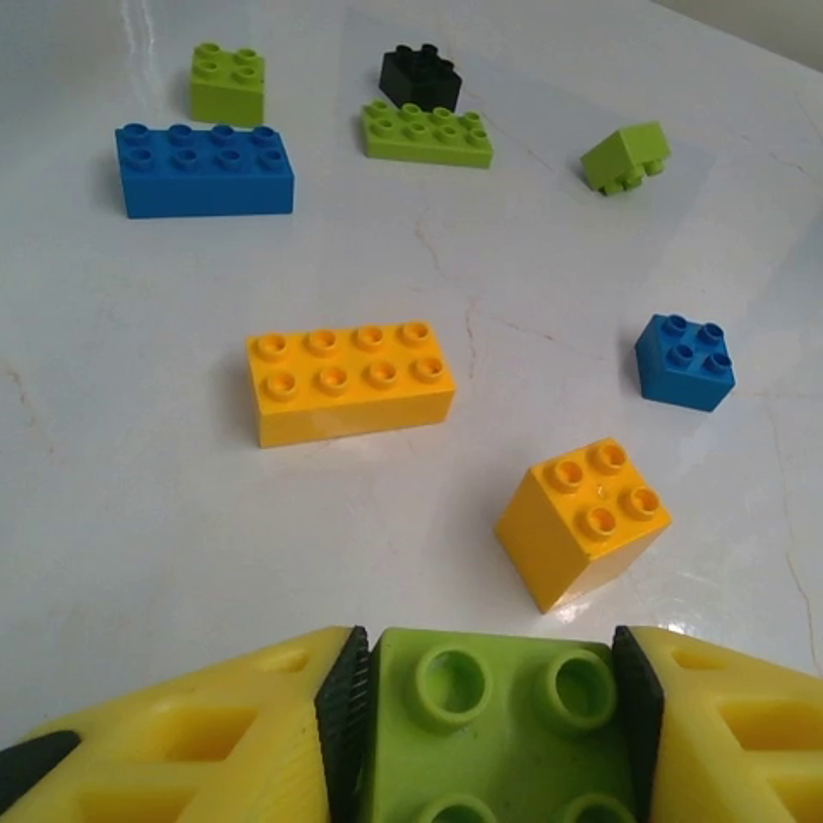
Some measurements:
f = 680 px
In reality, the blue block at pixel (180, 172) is 1.4 in wide.
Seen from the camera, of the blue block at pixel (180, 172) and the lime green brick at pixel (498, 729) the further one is the blue block.
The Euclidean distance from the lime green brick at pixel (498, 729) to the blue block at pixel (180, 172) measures 9.8 in.
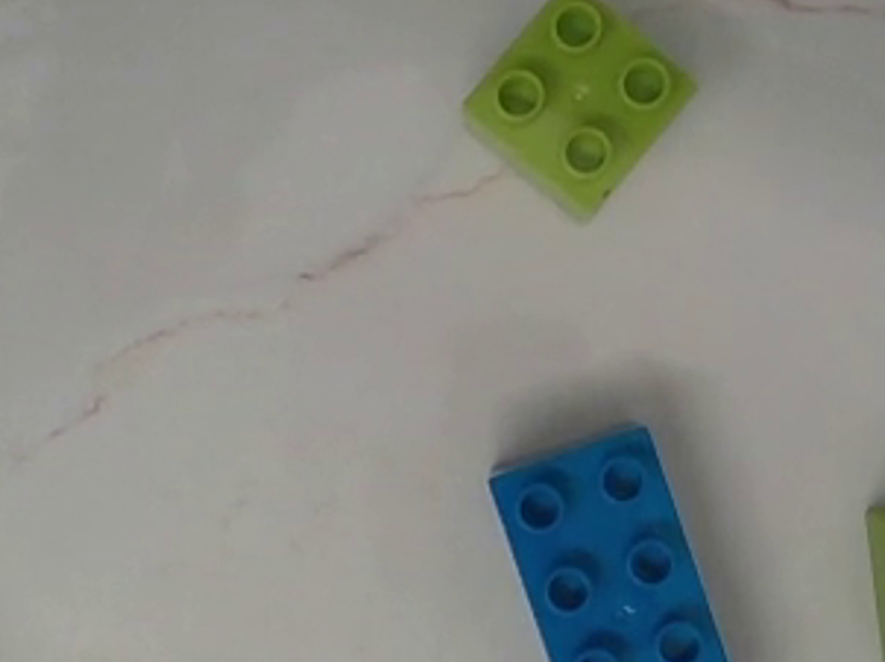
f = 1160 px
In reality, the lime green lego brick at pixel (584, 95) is 1.2 in wide.
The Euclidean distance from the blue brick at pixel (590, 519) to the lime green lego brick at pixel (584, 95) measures 3.1 in.
